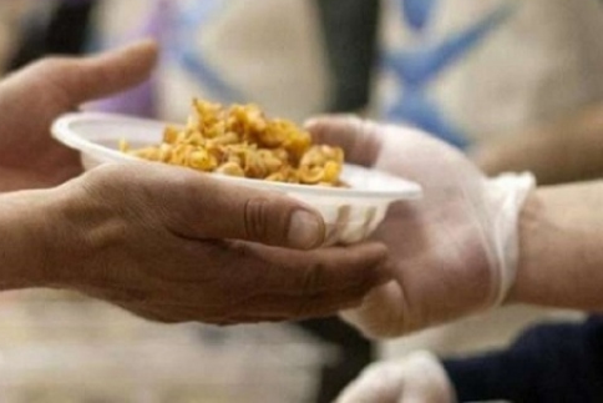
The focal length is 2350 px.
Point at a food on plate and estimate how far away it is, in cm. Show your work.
Pixel: (244, 146)
Edges: (122, 141), (341, 161)
Size in the image = sqrt((341 - 122)**2 + (161 - 141)**2) = 220 px
Actual size ~ 11.2 cm
Distance = focal length * actual size / size in the image = 2350 * 11.2 / 220 = 119.6 cm
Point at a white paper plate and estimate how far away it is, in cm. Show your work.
Pixel: (332, 202)
Edges: (52, 125), (419, 197)
Size in the image = sqrt((419 - 52)**2 + (197 - 125)**2) = 374 px
Actual size ~ 19.0 cm
Distance = focal length * actual size / size in the image = 2350 * 19.0 / 374 = 119.4 cm
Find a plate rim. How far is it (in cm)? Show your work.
Pixel: (282, 186)
Edges: (50, 130), (420, 197)
Size in the image = sqrt((420 - 50)**2 + (197 - 130)**2) = 376 px
Actual size ~ 19.3 cm
Distance = focal length * actual size / size in the image = 2350 * 19.3 / 376 = 120.6 cm
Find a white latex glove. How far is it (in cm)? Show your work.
Pixel: (434, 227)
Edges: (394, 127), (466, 315)
Size in the image = sqrt((466 - 394)**2 + (315 - 127)**2) = 201 px
Actual size ~ 10.9 cm
Distance = focal length * actual size / size in the image = 2350 * 10.9 / 201 = 127.4 cm
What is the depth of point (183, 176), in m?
1.099
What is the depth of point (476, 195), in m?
1.284
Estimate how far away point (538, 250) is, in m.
1.277
